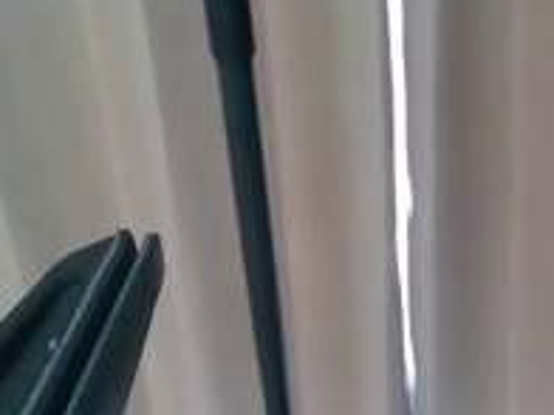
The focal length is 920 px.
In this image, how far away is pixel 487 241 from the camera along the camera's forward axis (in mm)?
947

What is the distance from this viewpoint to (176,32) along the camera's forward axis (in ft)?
2.774

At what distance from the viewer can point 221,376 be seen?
3.480 feet

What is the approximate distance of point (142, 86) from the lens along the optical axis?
2.841 ft

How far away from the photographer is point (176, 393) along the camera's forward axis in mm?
1076

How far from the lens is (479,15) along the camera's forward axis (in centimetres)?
81.4

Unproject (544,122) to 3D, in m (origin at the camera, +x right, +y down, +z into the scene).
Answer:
(0.258, -0.083, 0.874)

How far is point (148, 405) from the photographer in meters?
1.131

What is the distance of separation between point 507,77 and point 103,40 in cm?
36.6

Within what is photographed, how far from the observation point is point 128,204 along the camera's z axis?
0.954 meters

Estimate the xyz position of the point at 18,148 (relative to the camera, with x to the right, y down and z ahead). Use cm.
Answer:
(-23.8, -5.4, 92.5)

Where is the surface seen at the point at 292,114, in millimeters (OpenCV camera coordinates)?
(19, -91, 921)

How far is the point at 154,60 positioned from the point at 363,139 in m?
0.200

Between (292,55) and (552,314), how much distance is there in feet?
1.320

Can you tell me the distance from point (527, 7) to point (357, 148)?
203mm

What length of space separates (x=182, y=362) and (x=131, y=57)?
0.357m

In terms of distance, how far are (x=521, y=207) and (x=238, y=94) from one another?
45.3cm

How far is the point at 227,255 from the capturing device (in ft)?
3.219
